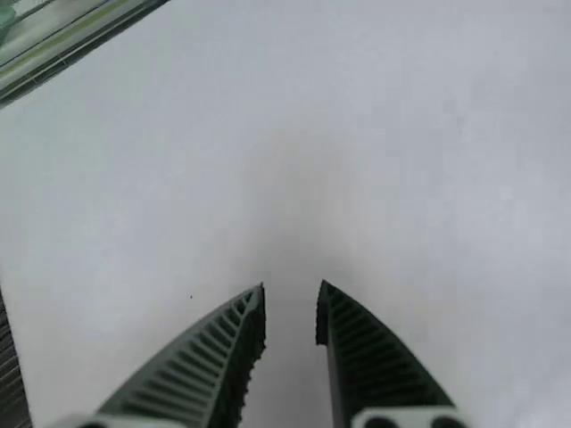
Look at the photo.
Relative to the camera, the surface at (94,336) sits at a depth of two hundred fifty-one millimetres.
Comparing the surface at (538,33) and the surface at (20,151), the more distant object is the surface at (20,151).
In this image, the depth of the surface at (558,202) is roughly one hundred ninety-eight millimetres.
Of the surface at (504,288) and the surface at (136,295), nearest the camera position is the surface at (504,288).
The distance from the camera to the surface at (556,90) comes out to two hundred thirty-two millimetres.
Measured in 3D, the distance from the surface at (94,336) to the surface at (556,90) is three hundred twelve millimetres.
